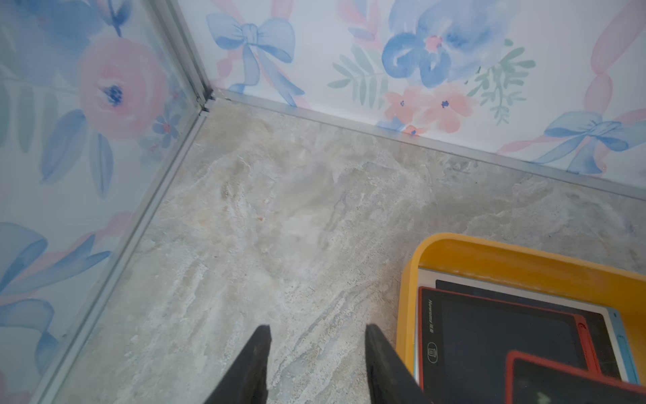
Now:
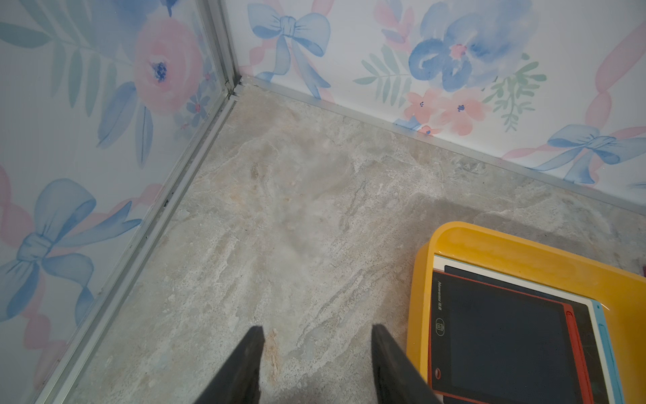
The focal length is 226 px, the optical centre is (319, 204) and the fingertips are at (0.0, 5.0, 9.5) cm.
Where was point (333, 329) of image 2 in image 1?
[313, 362]
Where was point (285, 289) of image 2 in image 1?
[258, 319]
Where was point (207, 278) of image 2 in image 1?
[173, 314]
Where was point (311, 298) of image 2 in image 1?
[287, 328]
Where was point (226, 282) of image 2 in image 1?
[194, 316]
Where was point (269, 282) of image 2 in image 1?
[241, 314]
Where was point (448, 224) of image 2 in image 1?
[433, 237]
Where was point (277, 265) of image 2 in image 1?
[249, 293]
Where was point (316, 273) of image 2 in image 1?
[293, 299]
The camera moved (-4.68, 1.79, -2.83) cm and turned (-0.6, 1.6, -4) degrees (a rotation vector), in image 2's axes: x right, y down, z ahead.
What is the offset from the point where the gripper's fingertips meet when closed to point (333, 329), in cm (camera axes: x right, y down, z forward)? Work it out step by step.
In image 1: (313, 362)
Lens distortion: small
With the camera's turn undone = (313, 362) rotated by (0.6, -1.6, 4) degrees = (296, 358)
Shift in x = 296 - 333 = -37 px
Pixels from centre = 296 - 319 = -23 px
Depth = (focal length * move right - pixels from centre * move ahead) / shift = (226 * (-4.68) - (-23) * (-2.83)) / (-37) = (-1057.68 - 65.09) / (-37) = -1122.77 / (-37) = 30.3 cm
Right of the camera ~ 1.9 cm
Down from the camera ~ 15.7 cm
Offset = (right, down, depth) - fingertips = (1.9, 15.7, 30.3) - (0.0, 5.0, 9.5) = (1.9, 10.7, 20.8) cm
Between the fingers? no
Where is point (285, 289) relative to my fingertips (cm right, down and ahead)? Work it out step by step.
In image 1: (258, 319)
Lens distortion: small
With the camera's turn undone = (258, 319) rotated by (0.6, -1.6, 4) degrees = (244, 312)
Shift in x = 244 - 285 = -41 px
Pixels from centre = 244 - 319 = -75 px
Depth = (focal length * move right - pixels from centre * move ahead) / shift = (226 * (-4.68) - (-75) * (-2.83)) / (-41) = (-1057.68 - 212.25) / (-41) = -1269.93 / (-41) = 31.0 cm
Right of the camera ~ -4.7 cm
Down from the camera ~ 10.9 cm
Offset = (right, down, depth) - fingertips = (-4.7, 10.9, 31.0) - (0.0, 5.0, 9.5) = (-4.7, 5.9, 21.5) cm
Between the fingers? no
